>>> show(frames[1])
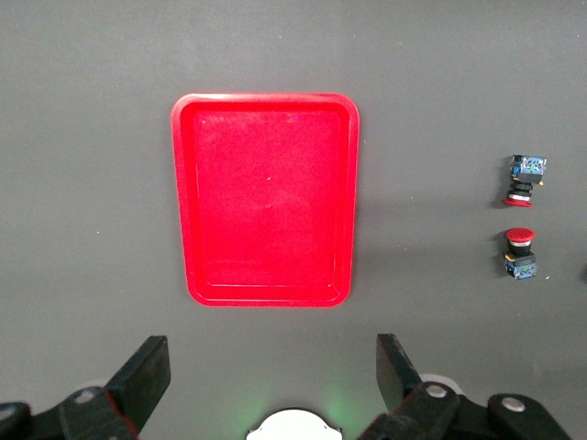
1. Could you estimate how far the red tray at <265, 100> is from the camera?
497 mm.
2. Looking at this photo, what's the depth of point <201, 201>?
560 mm.
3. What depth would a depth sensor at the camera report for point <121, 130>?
529 mm.
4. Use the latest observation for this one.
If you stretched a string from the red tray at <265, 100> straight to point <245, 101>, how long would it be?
28 mm.
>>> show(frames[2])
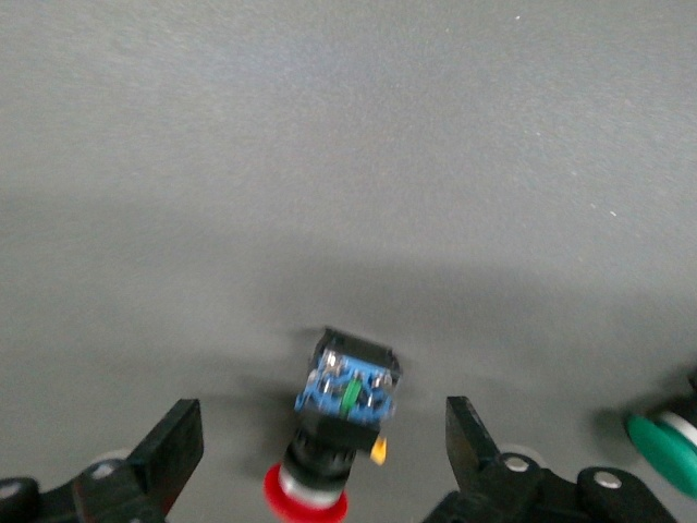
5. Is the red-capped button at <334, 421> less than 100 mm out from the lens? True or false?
False.
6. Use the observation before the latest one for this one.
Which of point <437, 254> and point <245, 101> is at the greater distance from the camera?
Point <437, 254>.
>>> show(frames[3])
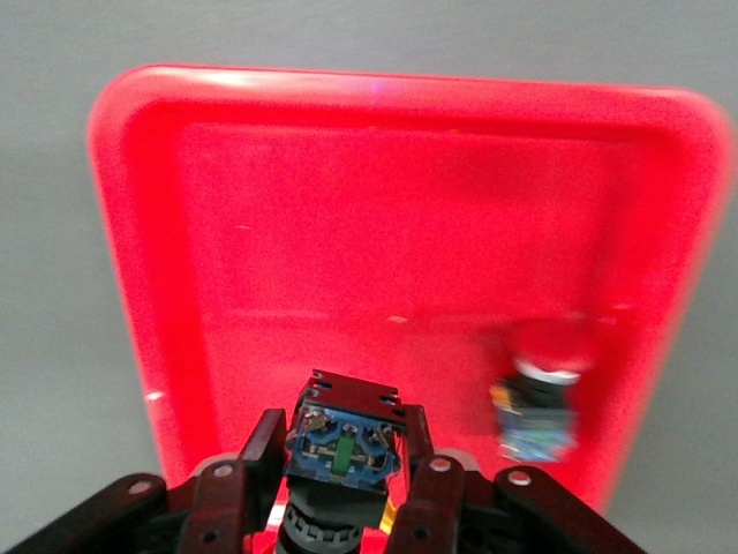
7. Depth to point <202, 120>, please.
199 mm.
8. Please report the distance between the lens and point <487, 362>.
256 mm.
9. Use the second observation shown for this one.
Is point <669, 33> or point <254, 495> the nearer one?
Point <669, 33>.
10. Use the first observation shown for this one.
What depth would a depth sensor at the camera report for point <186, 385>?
668 mm.
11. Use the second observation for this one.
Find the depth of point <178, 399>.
194 mm.
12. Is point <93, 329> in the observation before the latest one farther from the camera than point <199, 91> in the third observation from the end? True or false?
False.
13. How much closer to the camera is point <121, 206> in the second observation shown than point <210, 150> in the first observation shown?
361 mm.
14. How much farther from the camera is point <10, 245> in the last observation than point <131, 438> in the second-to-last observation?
36 mm.
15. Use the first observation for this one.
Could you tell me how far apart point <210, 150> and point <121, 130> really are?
136 mm.
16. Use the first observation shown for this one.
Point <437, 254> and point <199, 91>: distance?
449 mm.
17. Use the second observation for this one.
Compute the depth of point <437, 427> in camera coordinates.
203 mm.
